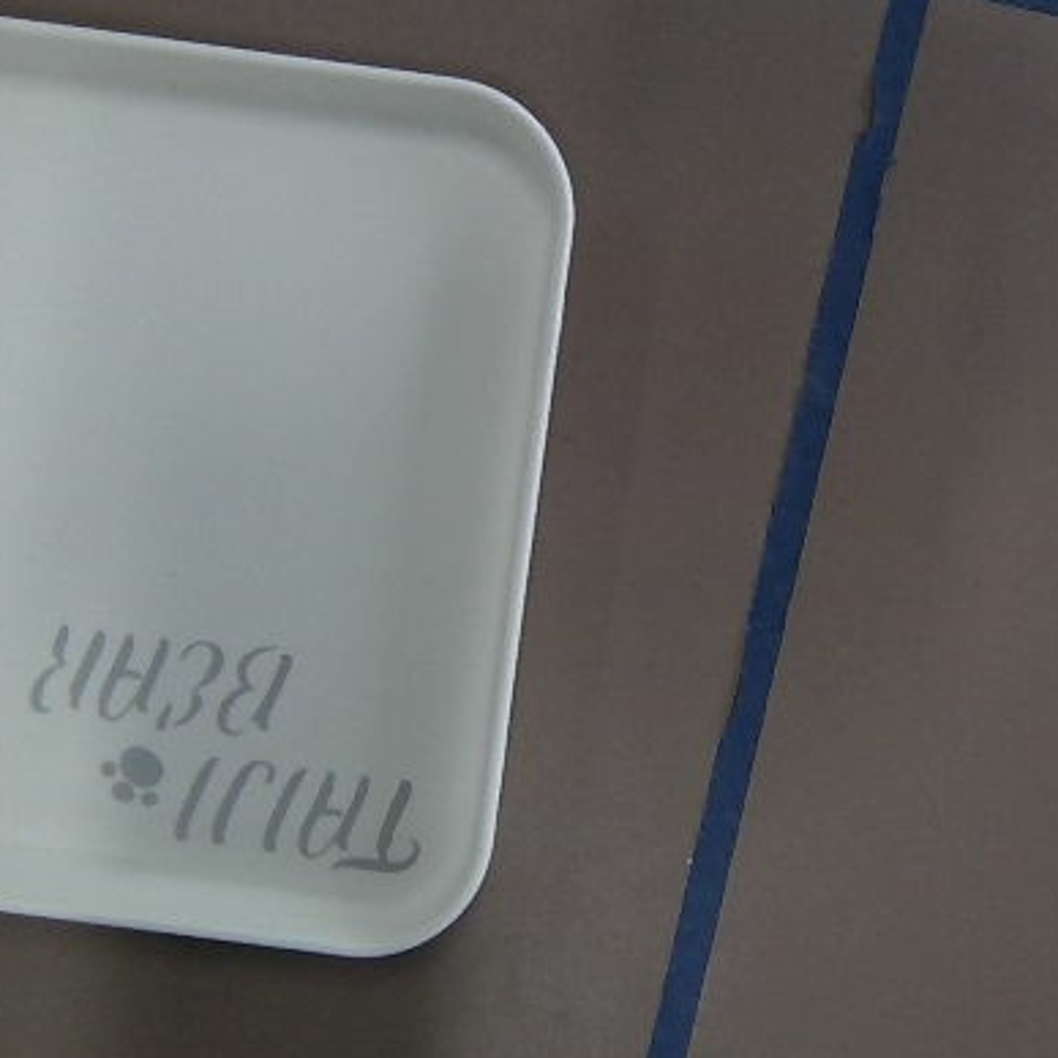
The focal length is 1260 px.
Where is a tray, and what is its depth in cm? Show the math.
Pixel: (159, 339)
Edge pixels: (63, 918), (176, 44)
Size in pixels = sqrt((176 - 63)^2 + (918 - 44)^2) = 881 px
True size: about 22.7 cm
Distance = focal length * true size / size in pixels = 1260 * 22.7 / 881 = 32.5 cm
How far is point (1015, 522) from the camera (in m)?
0.333
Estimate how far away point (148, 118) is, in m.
0.323
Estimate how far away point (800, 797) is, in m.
0.335
